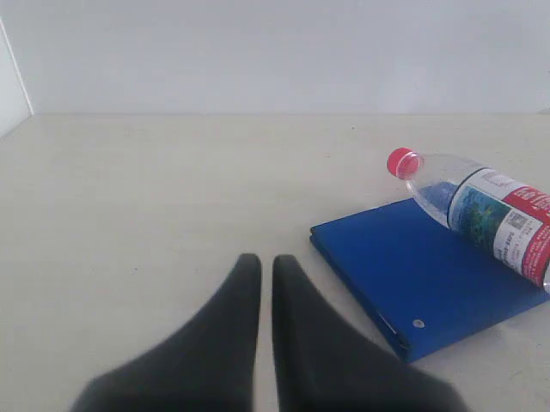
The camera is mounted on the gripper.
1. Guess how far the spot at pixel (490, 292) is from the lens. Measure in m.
0.329 m
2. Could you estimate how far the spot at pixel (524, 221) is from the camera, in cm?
29.5 cm
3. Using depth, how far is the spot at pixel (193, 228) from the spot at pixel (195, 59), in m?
0.314 m
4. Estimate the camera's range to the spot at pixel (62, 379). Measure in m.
0.298 m
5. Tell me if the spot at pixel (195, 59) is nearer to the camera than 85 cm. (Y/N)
Y
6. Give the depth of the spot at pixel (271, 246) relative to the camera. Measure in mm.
411 mm
